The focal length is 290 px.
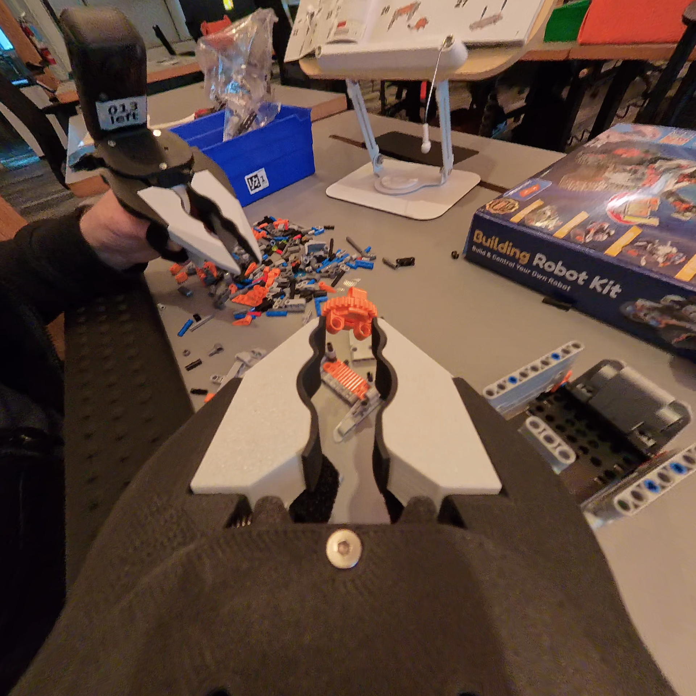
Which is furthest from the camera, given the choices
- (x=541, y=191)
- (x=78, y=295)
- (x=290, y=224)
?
(x=290, y=224)

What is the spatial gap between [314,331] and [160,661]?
0.093 metres

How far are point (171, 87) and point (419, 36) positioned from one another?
1903mm

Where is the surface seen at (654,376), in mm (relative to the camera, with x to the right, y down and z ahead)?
(241, 23, 230)

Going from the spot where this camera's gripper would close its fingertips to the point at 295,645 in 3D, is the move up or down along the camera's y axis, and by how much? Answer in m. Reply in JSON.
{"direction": "down", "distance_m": 0.055}

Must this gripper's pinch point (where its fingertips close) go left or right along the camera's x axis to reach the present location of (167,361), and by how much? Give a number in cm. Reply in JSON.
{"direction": "left", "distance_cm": 18.0}

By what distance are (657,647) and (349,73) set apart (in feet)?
1.934

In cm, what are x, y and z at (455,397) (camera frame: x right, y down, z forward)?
(3.2, 1.5, 8.7)

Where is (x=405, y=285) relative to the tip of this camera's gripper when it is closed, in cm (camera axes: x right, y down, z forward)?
(6.7, -5.7, 18.7)

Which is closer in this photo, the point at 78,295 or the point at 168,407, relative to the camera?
the point at 168,407

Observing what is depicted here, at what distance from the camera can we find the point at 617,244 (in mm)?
245

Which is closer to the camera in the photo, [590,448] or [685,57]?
[590,448]

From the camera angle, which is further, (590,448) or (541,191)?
(541,191)

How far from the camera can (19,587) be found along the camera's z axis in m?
0.201

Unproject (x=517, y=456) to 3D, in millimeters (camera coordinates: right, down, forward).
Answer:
(40, 26, 70)

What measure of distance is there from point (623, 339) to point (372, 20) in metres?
0.455

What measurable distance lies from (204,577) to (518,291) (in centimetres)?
34.6

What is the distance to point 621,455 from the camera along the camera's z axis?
0.176 metres

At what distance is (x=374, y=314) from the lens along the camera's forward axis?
0.483 feet

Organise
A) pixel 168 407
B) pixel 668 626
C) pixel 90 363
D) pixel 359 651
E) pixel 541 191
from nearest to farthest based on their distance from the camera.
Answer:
pixel 359 651 < pixel 668 626 < pixel 168 407 < pixel 90 363 < pixel 541 191

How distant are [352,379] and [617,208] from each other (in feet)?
0.979

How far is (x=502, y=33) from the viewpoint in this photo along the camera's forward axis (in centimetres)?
28.2

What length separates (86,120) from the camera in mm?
246

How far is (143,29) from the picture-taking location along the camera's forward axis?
4.811 meters

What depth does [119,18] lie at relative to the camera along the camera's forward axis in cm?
19.7

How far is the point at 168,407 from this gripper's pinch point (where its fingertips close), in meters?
0.193

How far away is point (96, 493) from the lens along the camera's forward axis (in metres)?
0.209
